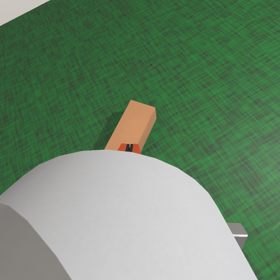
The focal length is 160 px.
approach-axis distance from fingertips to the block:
7 cm
